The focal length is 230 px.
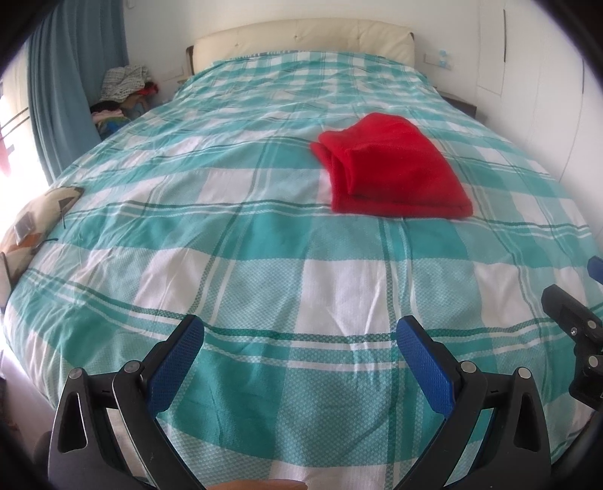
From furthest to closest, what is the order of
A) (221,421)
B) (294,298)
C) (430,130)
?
(430,130) → (294,298) → (221,421)

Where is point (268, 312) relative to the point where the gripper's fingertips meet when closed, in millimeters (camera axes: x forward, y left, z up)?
(55, 24, -16)

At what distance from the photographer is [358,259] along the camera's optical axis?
0.222 m

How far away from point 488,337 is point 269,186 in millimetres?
322

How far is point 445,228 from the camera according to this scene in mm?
236

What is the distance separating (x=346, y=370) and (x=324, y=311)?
0.055m

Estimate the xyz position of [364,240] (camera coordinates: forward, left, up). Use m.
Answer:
(0.236, -0.069, 0.010)

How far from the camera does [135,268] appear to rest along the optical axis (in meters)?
0.225

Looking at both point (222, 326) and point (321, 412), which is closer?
point (321, 412)

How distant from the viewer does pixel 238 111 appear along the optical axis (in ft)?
2.134

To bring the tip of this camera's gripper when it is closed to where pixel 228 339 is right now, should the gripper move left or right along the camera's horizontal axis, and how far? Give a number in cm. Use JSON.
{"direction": "left", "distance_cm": 5.4}

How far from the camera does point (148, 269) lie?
0.223 m

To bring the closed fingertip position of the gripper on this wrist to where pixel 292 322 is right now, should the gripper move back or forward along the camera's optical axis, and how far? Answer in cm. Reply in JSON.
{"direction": "forward", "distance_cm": 4.9}

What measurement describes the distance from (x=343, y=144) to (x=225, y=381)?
325 mm

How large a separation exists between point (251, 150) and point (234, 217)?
6.19 inches

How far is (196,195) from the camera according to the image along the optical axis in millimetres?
323

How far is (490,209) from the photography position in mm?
259

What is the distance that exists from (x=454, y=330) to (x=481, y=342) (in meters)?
0.032

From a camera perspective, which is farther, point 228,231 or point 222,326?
point 228,231

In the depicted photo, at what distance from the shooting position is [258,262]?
225 millimetres

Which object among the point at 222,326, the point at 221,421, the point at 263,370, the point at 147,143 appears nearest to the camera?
the point at 221,421

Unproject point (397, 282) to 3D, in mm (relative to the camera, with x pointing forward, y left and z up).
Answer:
(199, -91, -30)

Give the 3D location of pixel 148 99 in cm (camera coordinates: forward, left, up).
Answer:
(152.0, 142.9, 144.1)

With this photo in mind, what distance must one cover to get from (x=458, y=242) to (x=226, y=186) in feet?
1.061

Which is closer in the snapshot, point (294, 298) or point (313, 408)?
point (313, 408)

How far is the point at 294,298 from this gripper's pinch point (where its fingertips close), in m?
0.068

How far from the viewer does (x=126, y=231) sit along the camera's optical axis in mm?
274
